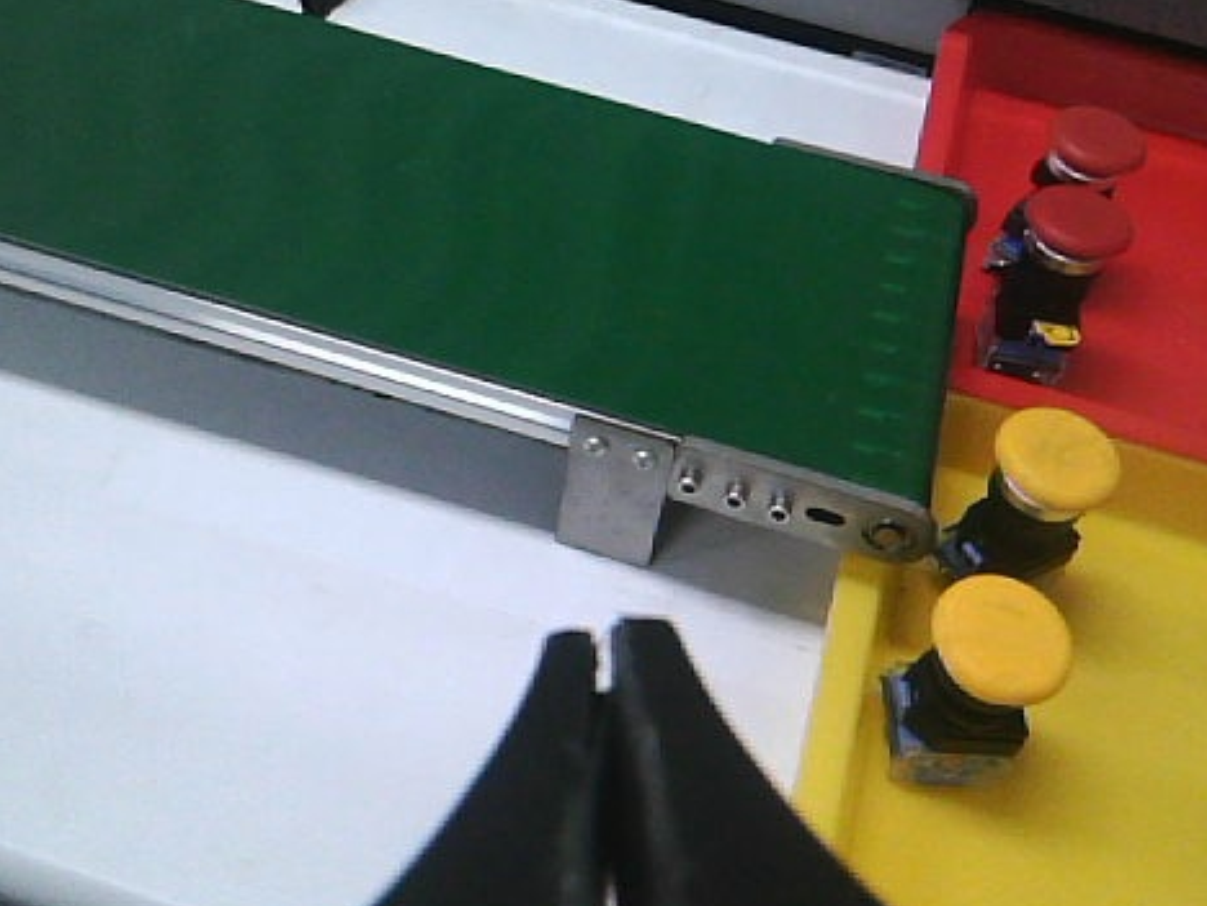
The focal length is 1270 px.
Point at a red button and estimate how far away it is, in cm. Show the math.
Pixel: (1084, 225)
Endpoints: (1027, 223), (1130, 223)
Span in the image = 1130 - 1027 = 103 px
Physical span ~ 3.7 cm
Distance from the camera = focal length * physical span / span in the image = 1270 * 3.7 / 103 = 45.6 cm
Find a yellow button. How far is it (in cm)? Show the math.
Pixel: (999, 633)
Endpoints: (934, 641), (1069, 641)
Span in the image = 1069 - 934 = 135 px
Physical span ~ 3.6 cm
Distance from the camera = focal length * physical span / span in the image = 1270 * 3.6 / 135 = 33.9 cm
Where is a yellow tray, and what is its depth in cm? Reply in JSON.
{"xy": [1205, 847], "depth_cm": 39.0}
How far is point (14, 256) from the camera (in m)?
0.408
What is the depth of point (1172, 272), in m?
0.561
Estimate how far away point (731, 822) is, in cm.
8.0
